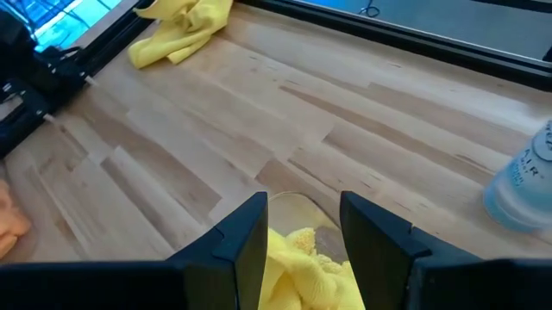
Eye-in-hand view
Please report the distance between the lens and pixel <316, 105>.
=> 39.8cm
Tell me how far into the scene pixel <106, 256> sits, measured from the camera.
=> 37.5cm
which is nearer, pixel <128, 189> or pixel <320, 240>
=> pixel <320, 240>
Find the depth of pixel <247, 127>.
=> 41.4cm
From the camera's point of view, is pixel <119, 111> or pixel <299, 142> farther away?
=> pixel <119, 111>
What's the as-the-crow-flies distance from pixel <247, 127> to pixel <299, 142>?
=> 8.8cm
